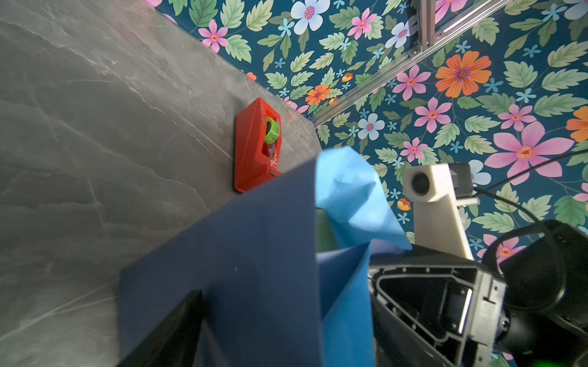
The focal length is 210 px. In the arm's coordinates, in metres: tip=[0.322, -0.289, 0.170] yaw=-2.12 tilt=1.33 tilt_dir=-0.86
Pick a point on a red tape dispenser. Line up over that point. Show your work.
Red tape dispenser: pixel (258, 133)
Going straight down, the gripper lands at: (132, 337)
Gap right in the picture ≈ 0.049 m
Gap up in the picture ≈ 0.250 m
Picture right, in the arm's axes = (cos(yaw), sin(yaw)) = (cos(-2.12), sin(-2.12)) = (-0.522, -0.853)
Picture up, in the arm's axes = (-sin(yaw), cos(yaw)) = (0.853, -0.522)
Move = gap right × picture right + gap up × picture up = 0.049 × (-0.522, -0.853) + 0.250 × (0.853, -0.522) = (0.188, -0.172) m
Goal = tip + move = (0.322, -0.289) + (0.188, -0.172) = (0.510, -0.461) m
Length of the move = √(0.188² + (-0.172)²) = 0.255 m
Lined up before moving (within 0.02 m)? 0.255 ≥ 0.02, so no
